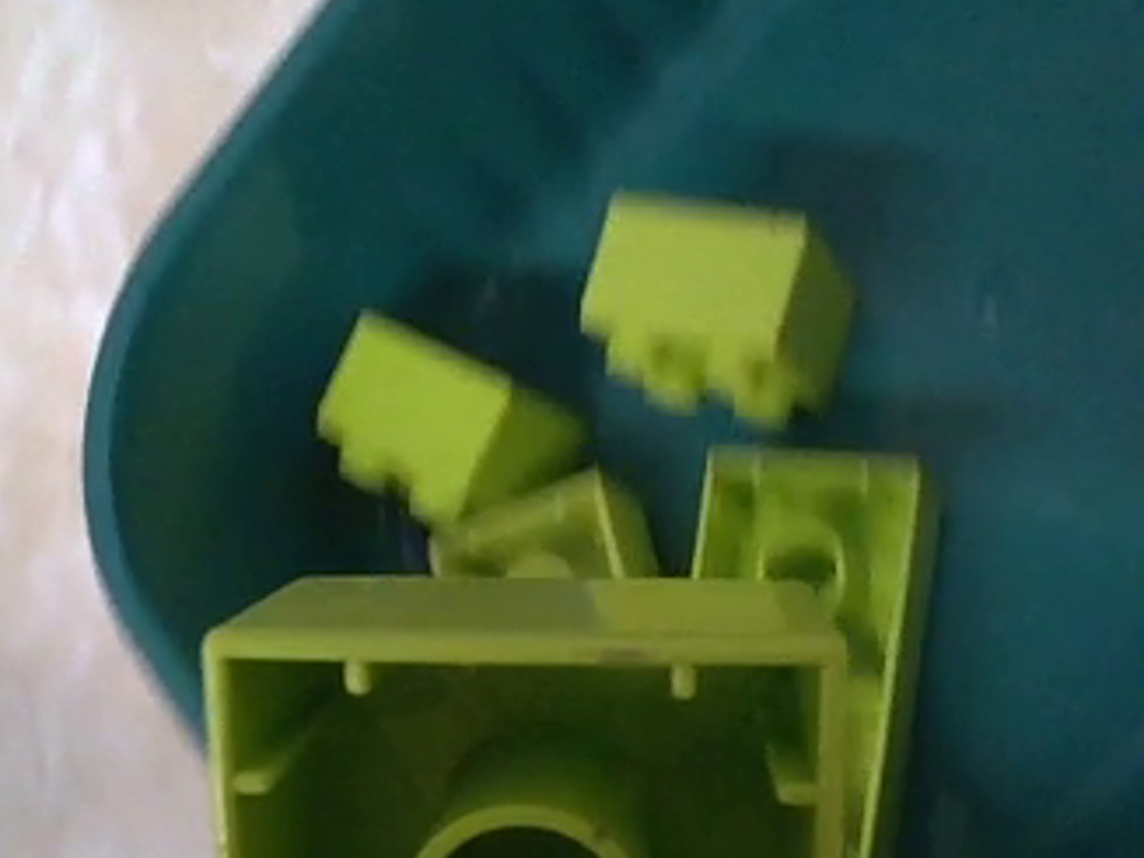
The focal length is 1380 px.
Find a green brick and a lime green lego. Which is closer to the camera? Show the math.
Green brick: pixel (428, 429), depth ≈ 22.0 cm
Lime green lego: pixel (530, 814), depth ≈ 7.1 cm
Compare the depths: 7.1 < 22.0
Closer to the camera: lime green lego
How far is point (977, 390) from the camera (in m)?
0.213
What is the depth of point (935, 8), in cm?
22.3
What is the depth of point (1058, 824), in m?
0.200
